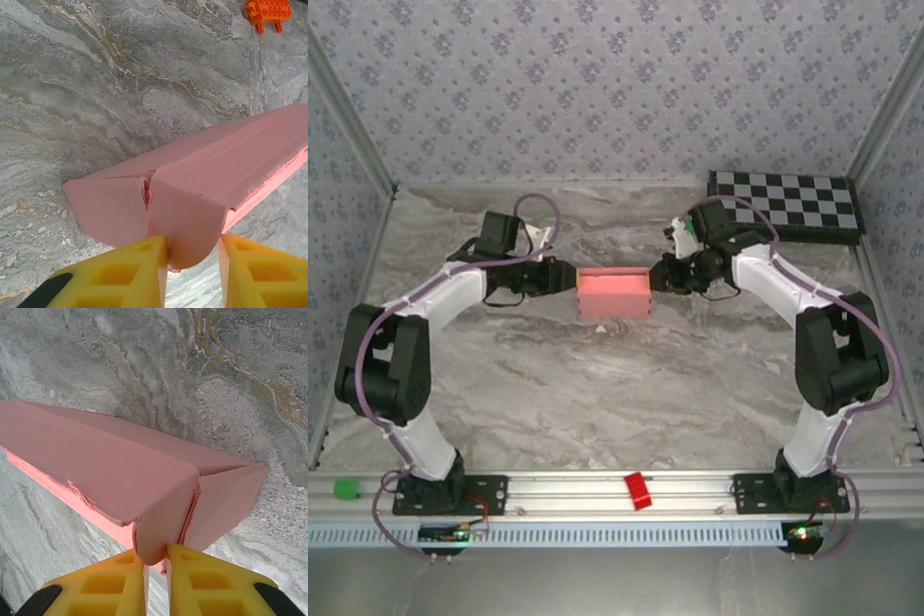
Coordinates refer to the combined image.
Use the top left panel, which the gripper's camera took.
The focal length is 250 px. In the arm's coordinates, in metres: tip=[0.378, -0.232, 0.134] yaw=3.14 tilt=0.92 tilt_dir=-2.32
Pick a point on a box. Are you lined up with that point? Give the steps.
Box: at (237, 166)
Where the gripper would land if it went straight down: (191, 249)
Offset right in the picture ≈ 0.020 m
Offset up in the picture ≈ 0.031 m
Picture right, in the arm's axes = (cos(yaw), sin(yaw)) = (cos(3.14), sin(3.14)) = (-1.000, 0.002)
Picture up, in the arm's axes = (-sin(yaw), cos(yaw)) = (-0.002, -1.000)
Move = offset right × picture right + offset up × picture up = 0.020 × (-1.000, 0.002) + 0.031 × (-0.002, -1.000) = (-0.020, -0.031) m
Target = tip + move = (0.378, -0.232) + (-0.020, -0.031) = (0.358, -0.263) m
Length of the move = √((-0.020)² + (-0.031)²) = 0.037 m
Lined up (within 0.02 m)? 0.037 ≥ 0.02, so no
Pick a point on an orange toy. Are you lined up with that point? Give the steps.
Orange toy: at (269, 11)
Where the gripper would land if it went straight down: (191, 249)
Offset right in the picture ≈ 0.224 m
Offset up in the picture ≈ 0.276 m
Picture right, in the arm's axes = (cos(yaw), sin(yaw)) = (cos(3.14), sin(3.14)) = (-1.000, 0.002)
Picture up, in the arm's axes = (-sin(yaw), cos(yaw)) = (-0.002, -1.000)
Move = offset right × picture right + offset up × picture up = 0.224 × (-1.000, 0.002) + 0.276 × (-0.002, -1.000) = (-0.225, -0.276) m
Target = tip + move = (0.378, -0.232) + (-0.225, -0.276) = (0.153, -0.508) m
Length of the move = √((-0.225)² + (-0.276)²) = 0.356 m
Lined up (within 0.02 m)? 0.356 ≥ 0.02, so no
